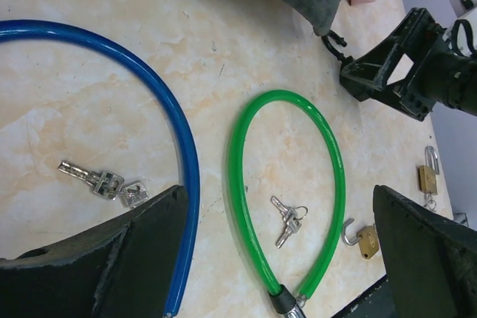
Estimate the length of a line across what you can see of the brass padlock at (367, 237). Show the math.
Real size: about 4.1 cm
Endpoints: (365, 227), (371, 256)
Size in the image = sqrt((371 - 365)^2 + (256 - 227)^2) = 30 px
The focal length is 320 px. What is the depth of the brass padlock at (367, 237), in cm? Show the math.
Distance from the camera = focal length * real size / size in the image = 320 * 4.1 / 30 = 43.7 cm
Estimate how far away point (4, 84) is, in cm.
19.4
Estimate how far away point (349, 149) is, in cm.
46.4
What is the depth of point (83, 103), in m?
0.224
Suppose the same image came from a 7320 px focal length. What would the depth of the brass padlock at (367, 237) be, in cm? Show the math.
Distance from the camera = focal length * real size / size in the image = 7320 * 4.1 / 30 = 1000.4 cm
